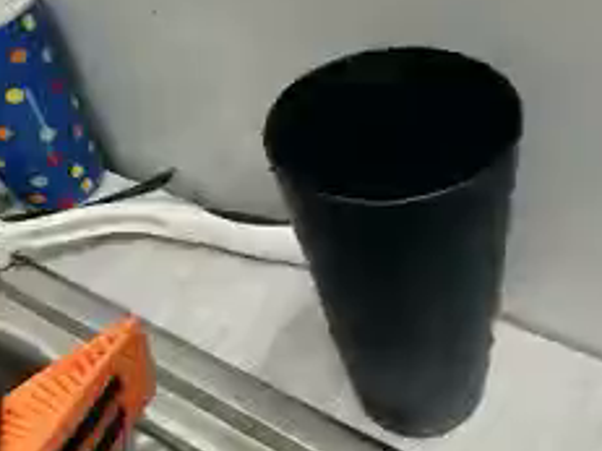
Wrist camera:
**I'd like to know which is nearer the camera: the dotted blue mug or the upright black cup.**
upright black cup

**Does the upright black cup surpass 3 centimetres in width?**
yes

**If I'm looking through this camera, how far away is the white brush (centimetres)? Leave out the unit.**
39.7

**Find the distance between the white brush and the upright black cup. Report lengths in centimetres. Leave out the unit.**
27.2

